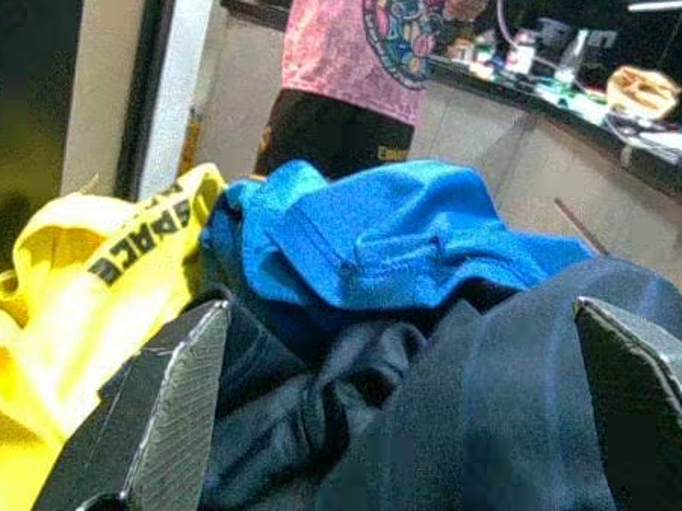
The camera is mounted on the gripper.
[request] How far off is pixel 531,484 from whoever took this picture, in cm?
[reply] 12.6
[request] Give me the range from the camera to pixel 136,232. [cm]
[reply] 29.8
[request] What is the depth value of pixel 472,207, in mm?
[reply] 310
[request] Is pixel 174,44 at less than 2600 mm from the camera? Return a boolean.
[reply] true
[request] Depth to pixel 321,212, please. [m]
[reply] 0.283
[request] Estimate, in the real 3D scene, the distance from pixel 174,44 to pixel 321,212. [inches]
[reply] 34.8
